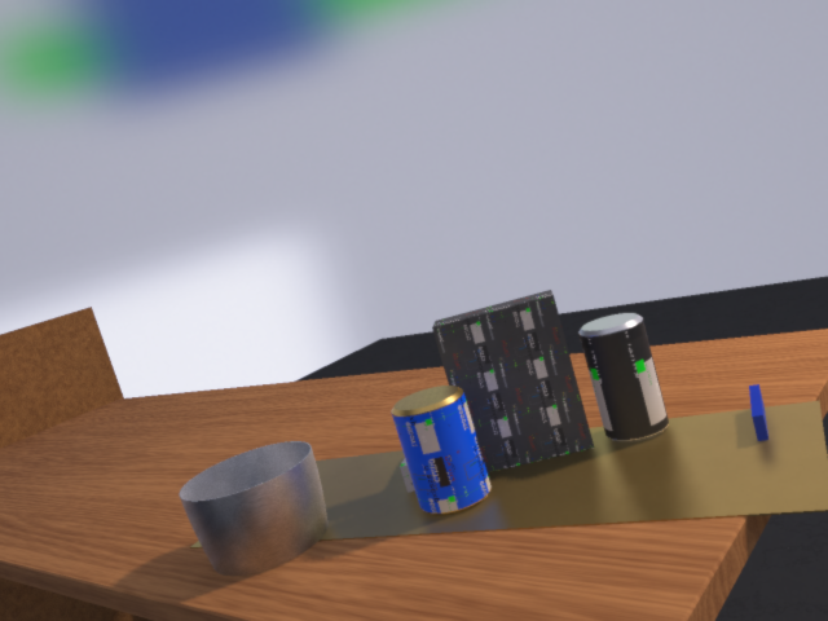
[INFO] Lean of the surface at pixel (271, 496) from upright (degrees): 2 degrees
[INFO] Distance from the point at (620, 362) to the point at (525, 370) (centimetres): 9.5 cm
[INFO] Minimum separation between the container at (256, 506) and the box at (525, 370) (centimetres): 15.6 cm
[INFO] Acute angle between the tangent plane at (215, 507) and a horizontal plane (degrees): 88 degrees
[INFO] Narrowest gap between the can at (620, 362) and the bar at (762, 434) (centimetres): 8.2 cm
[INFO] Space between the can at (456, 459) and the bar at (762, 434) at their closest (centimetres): 25.2 cm
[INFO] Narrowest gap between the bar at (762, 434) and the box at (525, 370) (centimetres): 15.7 cm
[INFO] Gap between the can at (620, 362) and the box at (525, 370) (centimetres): 1.5 cm
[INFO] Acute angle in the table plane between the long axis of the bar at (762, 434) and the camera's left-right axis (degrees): 68 degrees
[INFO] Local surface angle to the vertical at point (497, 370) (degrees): 0 degrees
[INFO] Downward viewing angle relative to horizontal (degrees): 8 degrees
